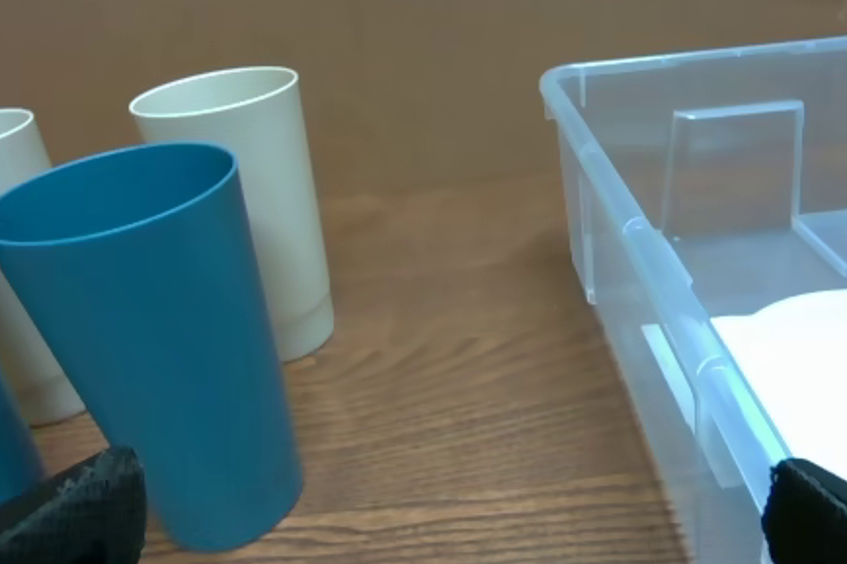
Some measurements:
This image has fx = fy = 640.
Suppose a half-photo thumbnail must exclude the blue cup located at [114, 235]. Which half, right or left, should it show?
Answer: right
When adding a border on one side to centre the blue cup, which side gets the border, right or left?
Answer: left
